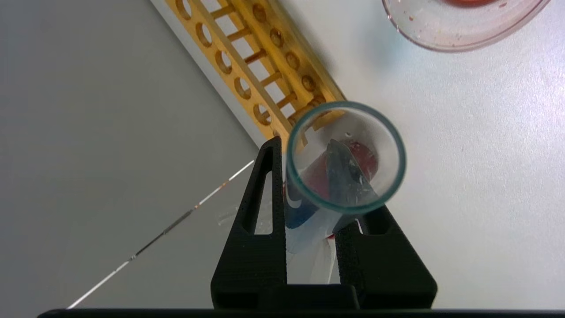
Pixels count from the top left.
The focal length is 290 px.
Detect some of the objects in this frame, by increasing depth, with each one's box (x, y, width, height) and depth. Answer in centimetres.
clear glass dish: [383, 0, 166, 52]; 19.3 cm
wooden test tube rack: [166, 0, 179, 151]; 32.2 cm

